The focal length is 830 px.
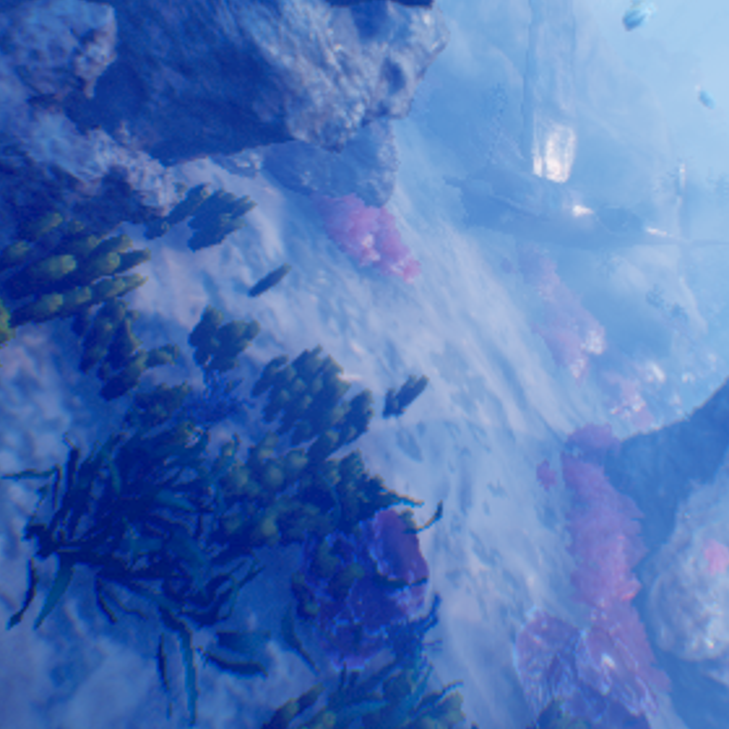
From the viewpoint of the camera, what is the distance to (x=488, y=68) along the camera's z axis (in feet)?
62.0

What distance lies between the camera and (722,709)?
10924 mm

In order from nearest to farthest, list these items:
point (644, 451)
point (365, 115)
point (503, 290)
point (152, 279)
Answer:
1. point (152, 279)
2. point (365, 115)
3. point (644, 451)
4. point (503, 290)

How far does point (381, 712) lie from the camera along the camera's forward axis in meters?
7.93

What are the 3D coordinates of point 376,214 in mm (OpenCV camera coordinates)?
(202, -2158, 11718)

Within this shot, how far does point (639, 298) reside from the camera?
18964mm

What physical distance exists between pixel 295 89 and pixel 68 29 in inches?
83.9

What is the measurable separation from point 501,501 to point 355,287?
3.41 metres

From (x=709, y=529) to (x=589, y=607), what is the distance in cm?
198

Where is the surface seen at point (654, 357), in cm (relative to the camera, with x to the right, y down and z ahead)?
(668, -18, 1865)

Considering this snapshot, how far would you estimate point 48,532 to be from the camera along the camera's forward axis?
21.0ft

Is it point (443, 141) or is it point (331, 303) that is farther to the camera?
point (443, 141)

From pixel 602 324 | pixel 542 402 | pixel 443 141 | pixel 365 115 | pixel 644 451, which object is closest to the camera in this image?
pixel 365 115

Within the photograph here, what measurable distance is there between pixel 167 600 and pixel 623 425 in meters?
12.4

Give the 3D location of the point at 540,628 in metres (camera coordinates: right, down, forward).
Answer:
(2.05, 2.83, 9.95)

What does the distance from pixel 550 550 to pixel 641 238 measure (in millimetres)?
11894

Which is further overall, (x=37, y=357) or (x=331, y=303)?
(x=331, y=303)

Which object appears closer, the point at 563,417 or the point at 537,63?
the point at 563,417

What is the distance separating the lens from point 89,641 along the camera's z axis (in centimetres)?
668

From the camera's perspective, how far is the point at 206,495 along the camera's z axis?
8210 mm

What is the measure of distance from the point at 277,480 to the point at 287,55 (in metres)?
4.01

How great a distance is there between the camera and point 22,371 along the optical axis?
7.23m

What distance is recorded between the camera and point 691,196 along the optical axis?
25731 millimetres
